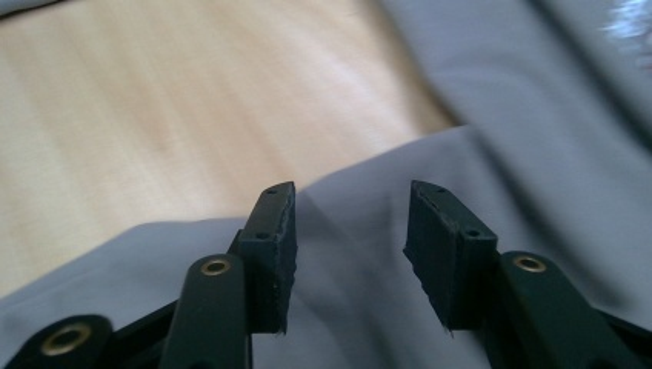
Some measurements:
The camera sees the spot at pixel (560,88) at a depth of 0.16 m.
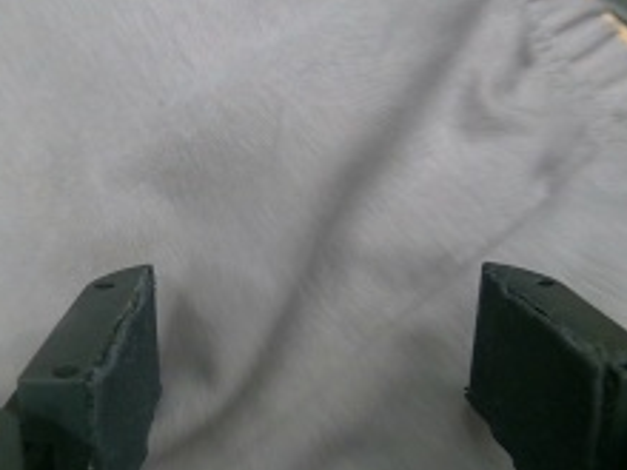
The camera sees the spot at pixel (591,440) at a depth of 0.07 m.
